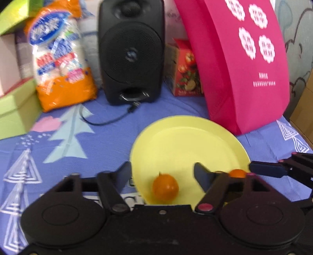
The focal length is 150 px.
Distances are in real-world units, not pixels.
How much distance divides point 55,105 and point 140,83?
20.1 cm

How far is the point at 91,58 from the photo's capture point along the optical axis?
0.314 meters

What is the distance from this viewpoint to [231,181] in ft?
0.275

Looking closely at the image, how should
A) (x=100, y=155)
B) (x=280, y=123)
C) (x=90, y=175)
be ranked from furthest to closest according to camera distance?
(x=280, y=123) → (x=100, y=155) → (x=90, y=175)

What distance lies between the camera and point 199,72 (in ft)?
0.878

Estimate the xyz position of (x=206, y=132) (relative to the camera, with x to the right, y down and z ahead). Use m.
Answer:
(0.080, 0.005, 0.258)

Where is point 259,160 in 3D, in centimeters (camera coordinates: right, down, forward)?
(17.9, 5.6, 22.3)

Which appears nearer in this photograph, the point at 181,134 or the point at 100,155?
the point at 100,155

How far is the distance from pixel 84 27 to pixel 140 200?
0.386m

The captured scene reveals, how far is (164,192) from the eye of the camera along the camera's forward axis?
0.151 metres

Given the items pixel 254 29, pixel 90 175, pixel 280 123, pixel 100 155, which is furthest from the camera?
pixel 280 123

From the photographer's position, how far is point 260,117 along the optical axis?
267 millimetres

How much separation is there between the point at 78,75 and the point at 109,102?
0.095 meters

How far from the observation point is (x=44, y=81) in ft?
0.744

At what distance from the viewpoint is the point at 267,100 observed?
277 millimetres

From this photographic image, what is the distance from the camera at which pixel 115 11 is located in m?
0.183

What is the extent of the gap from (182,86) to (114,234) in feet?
1.041

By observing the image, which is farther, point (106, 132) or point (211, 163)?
point (106, 132)

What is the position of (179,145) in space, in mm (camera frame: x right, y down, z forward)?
(28, 26, 234)

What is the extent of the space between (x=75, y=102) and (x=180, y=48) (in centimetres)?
25.4

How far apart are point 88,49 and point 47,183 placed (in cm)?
31.7

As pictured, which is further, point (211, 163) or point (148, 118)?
point (148, 118)

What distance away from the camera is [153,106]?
1.004ft
